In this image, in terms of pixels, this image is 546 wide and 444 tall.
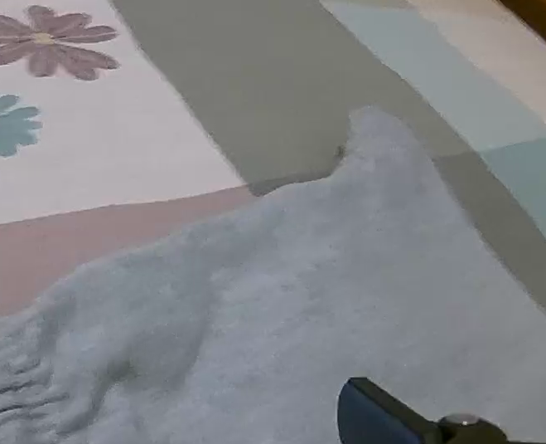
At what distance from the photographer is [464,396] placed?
268mm

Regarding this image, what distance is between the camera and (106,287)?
216 mm

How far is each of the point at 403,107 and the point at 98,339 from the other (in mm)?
374

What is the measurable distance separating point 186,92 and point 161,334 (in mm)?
226

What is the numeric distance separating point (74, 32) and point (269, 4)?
0.696 ft

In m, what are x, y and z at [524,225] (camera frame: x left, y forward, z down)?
(-0.195, 0.450, 0.001)

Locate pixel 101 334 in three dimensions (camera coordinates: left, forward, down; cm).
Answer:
(5.7, 20.2, 3.8)

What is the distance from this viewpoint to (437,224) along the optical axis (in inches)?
14.52

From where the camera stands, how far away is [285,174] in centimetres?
38.0

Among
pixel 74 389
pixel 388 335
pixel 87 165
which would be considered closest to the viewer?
pixel 74 389

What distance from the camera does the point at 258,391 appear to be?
0.738 ft

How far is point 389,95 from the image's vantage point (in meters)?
0.513

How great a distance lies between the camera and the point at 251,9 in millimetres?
539

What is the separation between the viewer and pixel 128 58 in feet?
1.352

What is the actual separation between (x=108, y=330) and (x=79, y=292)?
18 millimetres

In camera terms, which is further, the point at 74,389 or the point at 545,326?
the point at 545,326

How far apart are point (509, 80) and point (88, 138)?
513 millimetres

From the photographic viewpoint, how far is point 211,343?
23.5cm

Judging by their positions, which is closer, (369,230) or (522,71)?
(369,230)

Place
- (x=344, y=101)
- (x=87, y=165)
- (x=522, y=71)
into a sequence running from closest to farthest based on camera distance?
(x=87, y=165)
(x=344, y=101)
(x=522, y=71)

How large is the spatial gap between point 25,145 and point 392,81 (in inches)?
13.19

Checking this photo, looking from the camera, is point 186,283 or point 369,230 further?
point 369,230

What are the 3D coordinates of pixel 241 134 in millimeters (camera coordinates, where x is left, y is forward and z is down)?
(19, 393, -56)
